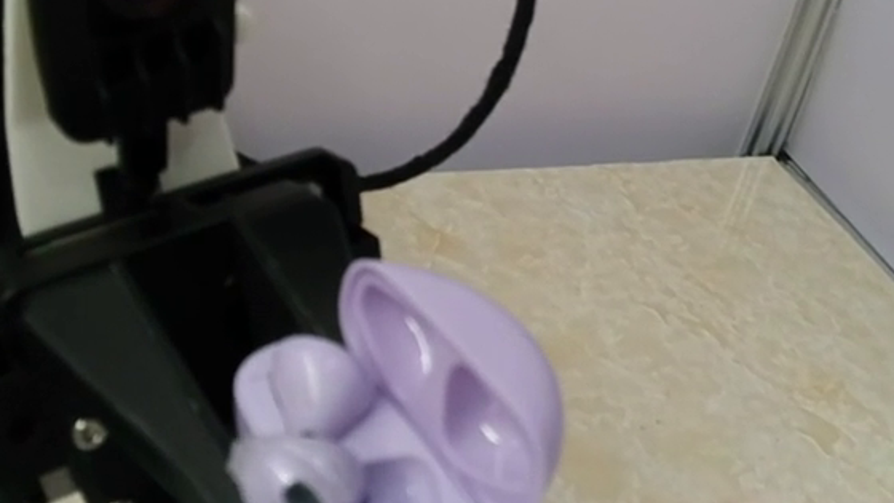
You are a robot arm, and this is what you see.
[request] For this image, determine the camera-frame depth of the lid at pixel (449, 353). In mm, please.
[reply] 109 millimeters.
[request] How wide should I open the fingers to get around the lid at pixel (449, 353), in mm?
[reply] 21 millimeters.
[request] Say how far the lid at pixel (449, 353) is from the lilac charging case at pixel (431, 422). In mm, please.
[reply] 11 millimeters.
